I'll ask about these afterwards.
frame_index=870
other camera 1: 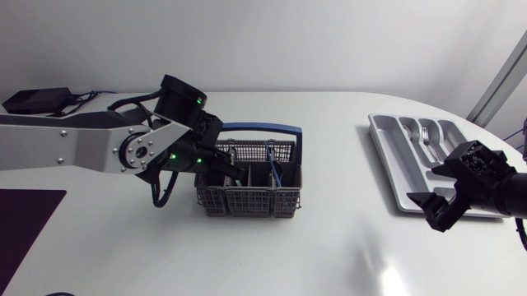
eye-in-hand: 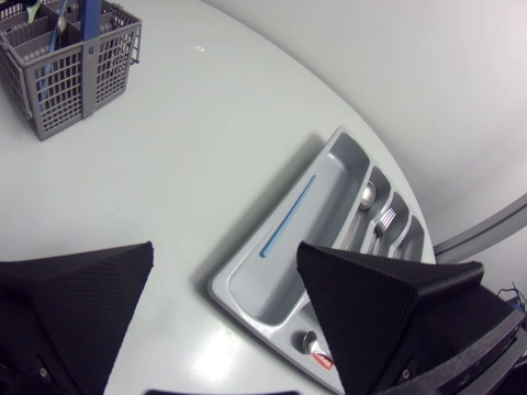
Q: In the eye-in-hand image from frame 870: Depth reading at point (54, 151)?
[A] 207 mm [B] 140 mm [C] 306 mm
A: [A]
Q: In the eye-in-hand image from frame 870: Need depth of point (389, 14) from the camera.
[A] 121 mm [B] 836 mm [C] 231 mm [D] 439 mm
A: [D]
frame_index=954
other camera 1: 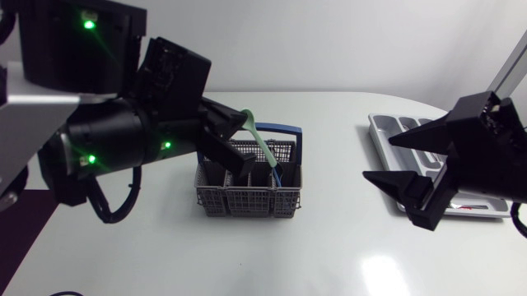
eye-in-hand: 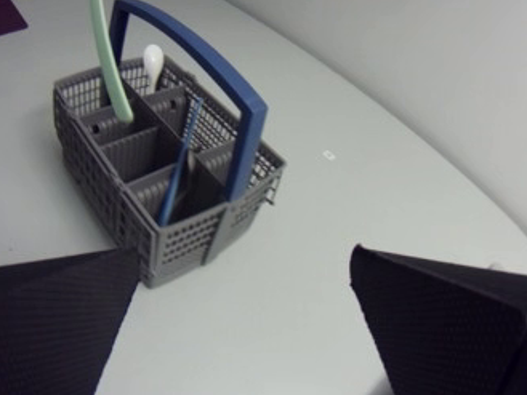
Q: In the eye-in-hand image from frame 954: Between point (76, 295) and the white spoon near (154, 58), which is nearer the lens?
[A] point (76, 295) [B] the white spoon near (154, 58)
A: [A]
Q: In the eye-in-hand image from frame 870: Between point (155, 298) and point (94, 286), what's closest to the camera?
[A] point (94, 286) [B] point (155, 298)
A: [A]
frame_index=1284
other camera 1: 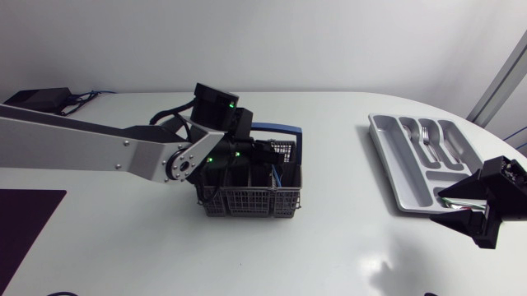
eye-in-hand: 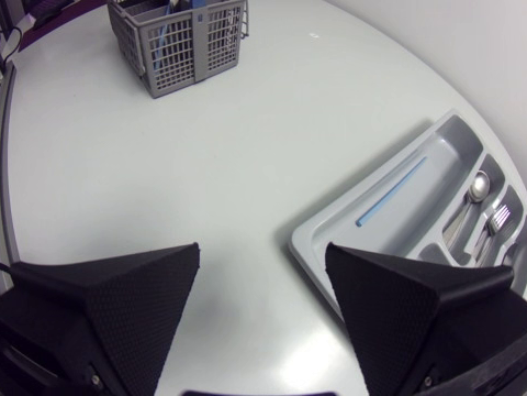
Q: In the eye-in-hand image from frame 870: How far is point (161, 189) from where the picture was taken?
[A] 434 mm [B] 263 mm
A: [B]
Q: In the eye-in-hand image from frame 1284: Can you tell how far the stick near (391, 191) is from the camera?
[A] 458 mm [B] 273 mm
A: [B]
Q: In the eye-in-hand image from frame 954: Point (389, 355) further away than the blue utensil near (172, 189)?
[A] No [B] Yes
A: [A]
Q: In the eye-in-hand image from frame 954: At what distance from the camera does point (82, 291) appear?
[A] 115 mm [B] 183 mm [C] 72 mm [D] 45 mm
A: [C]
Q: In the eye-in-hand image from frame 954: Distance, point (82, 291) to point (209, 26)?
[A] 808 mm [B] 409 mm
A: [A]
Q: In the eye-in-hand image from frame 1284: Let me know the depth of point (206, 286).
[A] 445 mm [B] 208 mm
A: [B]
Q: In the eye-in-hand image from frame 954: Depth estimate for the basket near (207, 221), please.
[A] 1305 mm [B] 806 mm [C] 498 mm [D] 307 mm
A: [D]
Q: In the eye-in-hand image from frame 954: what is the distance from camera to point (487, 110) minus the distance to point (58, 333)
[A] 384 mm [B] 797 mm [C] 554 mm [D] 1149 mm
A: [C]
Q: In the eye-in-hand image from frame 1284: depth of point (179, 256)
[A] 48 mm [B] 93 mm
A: [B]
